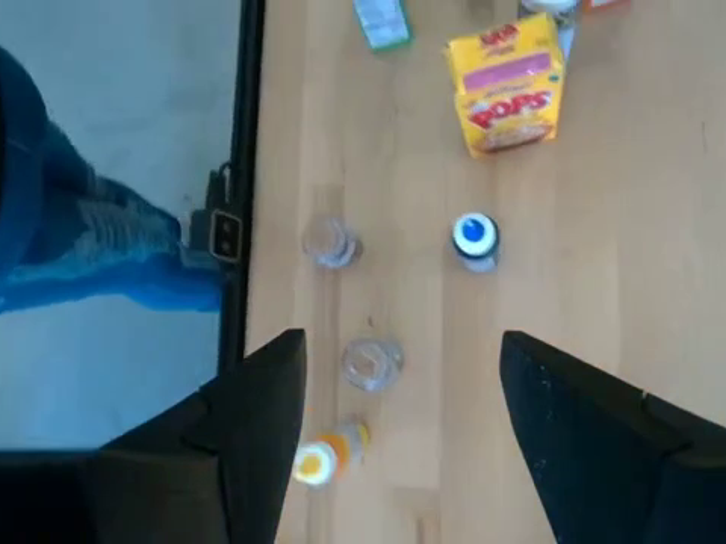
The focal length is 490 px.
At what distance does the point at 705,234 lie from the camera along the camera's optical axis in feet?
1.248

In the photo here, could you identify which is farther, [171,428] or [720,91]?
[720,91]

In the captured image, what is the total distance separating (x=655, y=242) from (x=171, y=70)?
160.1cm

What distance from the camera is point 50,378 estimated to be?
1556 millimetres

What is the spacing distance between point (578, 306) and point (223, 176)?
0.343 m

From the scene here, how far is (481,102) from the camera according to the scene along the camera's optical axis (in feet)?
1.113

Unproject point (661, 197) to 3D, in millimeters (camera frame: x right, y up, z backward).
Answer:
(240, 60, -392)

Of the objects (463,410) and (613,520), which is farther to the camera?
(463,410)

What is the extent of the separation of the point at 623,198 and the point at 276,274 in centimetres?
31.5

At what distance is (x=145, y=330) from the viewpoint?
1.476 metres

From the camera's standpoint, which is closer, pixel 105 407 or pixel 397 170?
pixel 397 170

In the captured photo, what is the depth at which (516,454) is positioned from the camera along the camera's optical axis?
1.312 ft

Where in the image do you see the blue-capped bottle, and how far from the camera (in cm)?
(475, 239), 33.2 cm

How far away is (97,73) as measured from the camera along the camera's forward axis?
1.669m

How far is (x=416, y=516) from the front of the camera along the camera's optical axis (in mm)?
416

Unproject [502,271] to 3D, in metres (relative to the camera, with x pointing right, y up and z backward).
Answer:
(0.119, 0.001, -0.419)

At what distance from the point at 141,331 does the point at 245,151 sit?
1.164 m

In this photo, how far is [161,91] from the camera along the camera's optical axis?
158.5 centimetres
